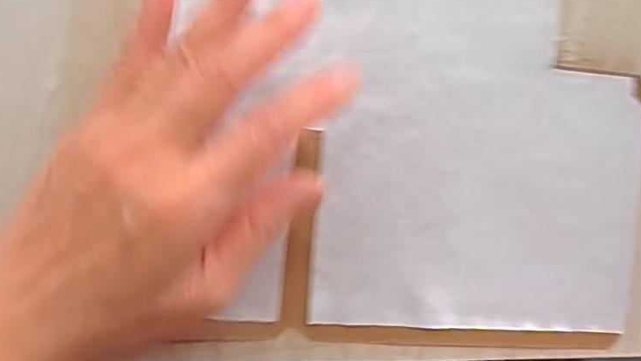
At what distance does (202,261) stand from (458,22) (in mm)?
164

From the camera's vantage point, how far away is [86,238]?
0.192 m

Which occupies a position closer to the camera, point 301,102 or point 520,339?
point 301,102

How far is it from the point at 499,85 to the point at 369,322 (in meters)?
0.133

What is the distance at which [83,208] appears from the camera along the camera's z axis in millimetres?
193

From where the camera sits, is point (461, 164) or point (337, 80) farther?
point (461, 164)

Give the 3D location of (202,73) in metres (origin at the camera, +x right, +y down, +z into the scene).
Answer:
(-0.041, -0.037, 0.198)

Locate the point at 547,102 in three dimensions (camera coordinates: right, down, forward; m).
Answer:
(0.114, -0.039, 0.278)

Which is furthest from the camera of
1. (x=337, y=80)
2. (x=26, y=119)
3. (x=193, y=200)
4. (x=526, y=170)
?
(x=526, y=170)

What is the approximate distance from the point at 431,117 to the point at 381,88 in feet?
0.094

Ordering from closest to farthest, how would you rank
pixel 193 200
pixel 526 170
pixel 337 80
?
pixel 193 200
pixel 337 80
pixel 526 170

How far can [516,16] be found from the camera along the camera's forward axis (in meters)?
0.275

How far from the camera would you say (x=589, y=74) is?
28.0 cm

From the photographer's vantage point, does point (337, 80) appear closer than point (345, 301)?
Yes

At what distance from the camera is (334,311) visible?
0.271m

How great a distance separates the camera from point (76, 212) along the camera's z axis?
194 mm

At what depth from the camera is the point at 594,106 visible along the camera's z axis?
0.282 metres

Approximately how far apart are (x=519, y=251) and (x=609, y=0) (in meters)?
0.134

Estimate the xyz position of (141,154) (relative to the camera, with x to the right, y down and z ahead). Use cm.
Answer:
(-6.0, -0.9, 19.1)

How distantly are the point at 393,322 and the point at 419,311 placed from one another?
0.55 inches

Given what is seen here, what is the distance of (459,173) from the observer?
274 mm

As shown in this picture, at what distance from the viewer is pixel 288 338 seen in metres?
0.271

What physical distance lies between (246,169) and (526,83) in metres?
0.157
